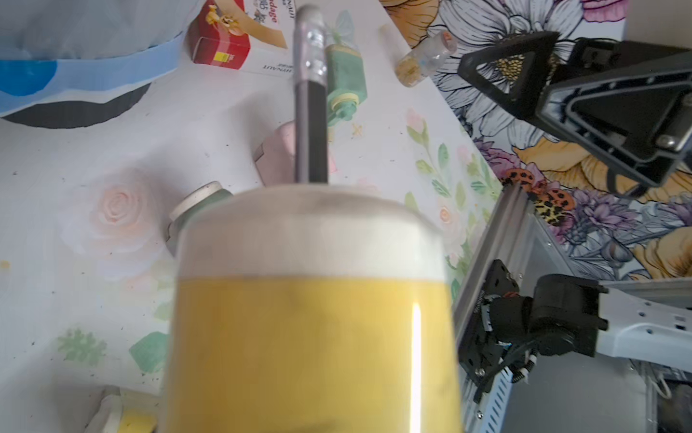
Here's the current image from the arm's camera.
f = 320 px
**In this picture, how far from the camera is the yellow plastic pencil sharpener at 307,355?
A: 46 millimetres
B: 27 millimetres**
A

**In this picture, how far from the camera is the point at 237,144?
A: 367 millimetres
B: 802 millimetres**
A

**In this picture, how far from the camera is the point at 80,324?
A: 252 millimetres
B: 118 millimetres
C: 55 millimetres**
A

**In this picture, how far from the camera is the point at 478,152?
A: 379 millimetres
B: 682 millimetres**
B

